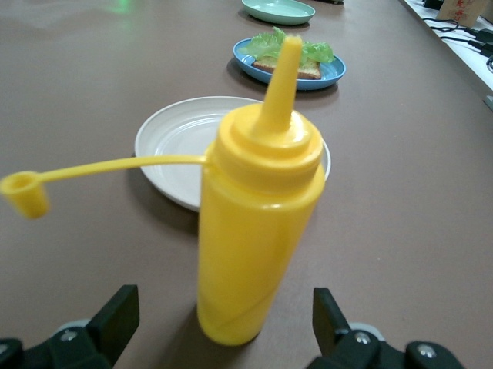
Within 5 cm, is the end effector aimed at the plate at [183, 127]? Write 1 for yes and 0 for no.
0

how about the bread slice, up or down from the gripper axis in the gripper cam? Tell me briefly.
Up, as the camera sees it.

Work out how much the end effector should move sideways and vertically to point at the yellow squeeze bottle at [264, 181]. [cm] Reply in plain English.
Needs 1.5 cm to the right and 6.9 cm up to point at the yellow squeeze bottle at [264, 181].

